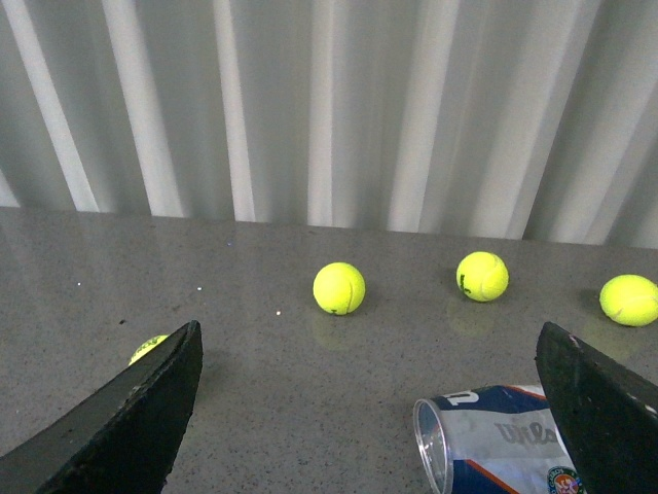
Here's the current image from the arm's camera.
Q: How far is the can beyond where the jaws currently end, along the gripper axis? (Unit: m)
A: 0.106
Q: How far do the fingertips need to slide left or right to match up with the can? (Unit: m) Count right as positive.
A: 0.105
